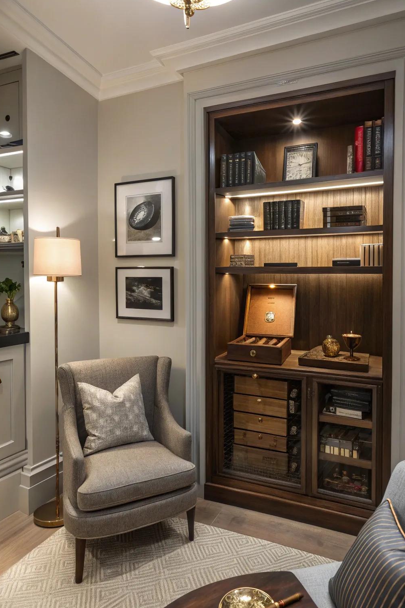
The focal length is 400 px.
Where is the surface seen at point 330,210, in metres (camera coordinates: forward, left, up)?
(2.41, -0.77, 0.56)

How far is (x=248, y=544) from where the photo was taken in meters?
2.22

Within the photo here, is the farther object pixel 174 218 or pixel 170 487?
pixel 174 218

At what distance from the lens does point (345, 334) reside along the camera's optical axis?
2.54 metres

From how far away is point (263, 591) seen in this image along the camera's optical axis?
1218mm

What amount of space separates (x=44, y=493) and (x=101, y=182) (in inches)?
89.7

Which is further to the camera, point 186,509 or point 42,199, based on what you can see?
point 42,199

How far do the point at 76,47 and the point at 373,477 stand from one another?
323 centimetres

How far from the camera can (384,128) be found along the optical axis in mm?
2184

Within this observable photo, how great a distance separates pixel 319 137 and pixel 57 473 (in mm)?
2740

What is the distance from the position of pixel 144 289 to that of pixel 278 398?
1.25 metres

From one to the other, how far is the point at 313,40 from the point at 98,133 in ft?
5.57

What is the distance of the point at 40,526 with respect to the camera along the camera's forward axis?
2.39 metres

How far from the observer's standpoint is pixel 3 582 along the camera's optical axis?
194 centimetres

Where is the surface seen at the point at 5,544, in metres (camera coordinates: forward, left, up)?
(2.23, 1.10, -1.34)

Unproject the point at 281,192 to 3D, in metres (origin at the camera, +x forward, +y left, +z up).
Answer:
(2.65, -0.52, 0.74)

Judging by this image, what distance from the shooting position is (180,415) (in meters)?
2.94

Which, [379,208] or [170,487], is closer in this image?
[170,487]

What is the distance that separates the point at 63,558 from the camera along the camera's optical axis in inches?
82.9

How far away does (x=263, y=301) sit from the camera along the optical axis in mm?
2903

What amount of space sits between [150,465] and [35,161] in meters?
1.99
